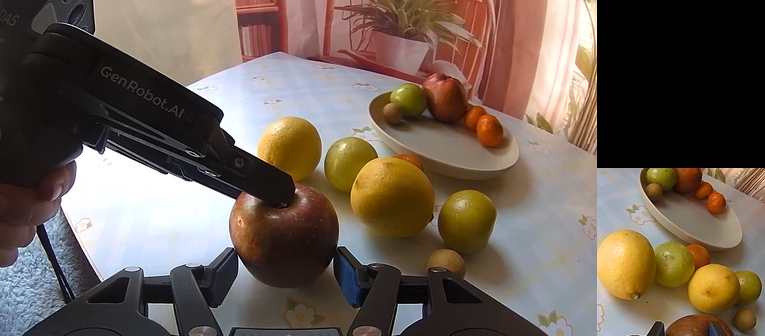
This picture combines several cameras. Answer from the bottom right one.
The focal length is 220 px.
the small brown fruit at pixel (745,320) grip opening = 3 centimeters
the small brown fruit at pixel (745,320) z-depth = 26 centimeters
